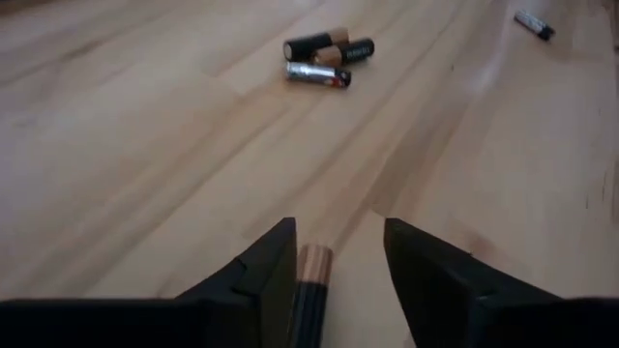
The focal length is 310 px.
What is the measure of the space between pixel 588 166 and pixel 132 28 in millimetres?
323

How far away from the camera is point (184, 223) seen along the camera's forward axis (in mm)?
137

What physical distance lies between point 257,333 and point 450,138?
0.606 feet

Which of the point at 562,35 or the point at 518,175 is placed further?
the point at 562,35

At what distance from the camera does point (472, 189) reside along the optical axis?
18.3 cm

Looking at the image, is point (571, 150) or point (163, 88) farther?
point (571, 150)

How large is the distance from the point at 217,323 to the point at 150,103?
16.1cm

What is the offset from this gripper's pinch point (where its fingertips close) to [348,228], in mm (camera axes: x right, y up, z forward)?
(8, -6, 43)

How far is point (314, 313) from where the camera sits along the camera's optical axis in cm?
11.9

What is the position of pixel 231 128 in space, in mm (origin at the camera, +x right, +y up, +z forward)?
(-44, 27, 171)

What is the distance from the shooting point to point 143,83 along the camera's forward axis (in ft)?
0.58

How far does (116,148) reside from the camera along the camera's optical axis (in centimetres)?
15.0

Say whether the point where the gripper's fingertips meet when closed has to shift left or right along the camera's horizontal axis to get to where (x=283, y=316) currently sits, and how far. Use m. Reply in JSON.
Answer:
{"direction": "left", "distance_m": 0.017}

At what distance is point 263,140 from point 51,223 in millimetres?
99

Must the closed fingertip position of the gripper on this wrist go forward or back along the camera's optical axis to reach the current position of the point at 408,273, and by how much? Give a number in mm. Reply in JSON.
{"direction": "back", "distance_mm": 24}

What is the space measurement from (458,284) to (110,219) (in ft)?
0.44

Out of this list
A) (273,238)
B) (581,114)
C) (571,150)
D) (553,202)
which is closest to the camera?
(273,238)

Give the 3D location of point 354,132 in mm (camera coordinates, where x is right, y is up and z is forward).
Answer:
(26, 26, 189)

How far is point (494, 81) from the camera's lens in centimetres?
25.2

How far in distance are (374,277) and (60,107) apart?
0.576 feet

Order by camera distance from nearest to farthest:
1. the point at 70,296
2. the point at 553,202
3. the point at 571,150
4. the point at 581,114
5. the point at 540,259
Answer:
the point at 70,296, the point at 540,259, the point at 553,202, the point at 571,150, the point at 581,114

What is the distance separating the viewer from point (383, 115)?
0.20 metres

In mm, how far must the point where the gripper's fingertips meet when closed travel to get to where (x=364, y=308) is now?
46

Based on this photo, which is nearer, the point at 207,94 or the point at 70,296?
the point at 70,296

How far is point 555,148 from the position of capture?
0.724 ft

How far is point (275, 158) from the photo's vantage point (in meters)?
0.17

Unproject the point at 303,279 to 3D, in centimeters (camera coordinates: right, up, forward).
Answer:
(-0.3, -4.2, 12.7)
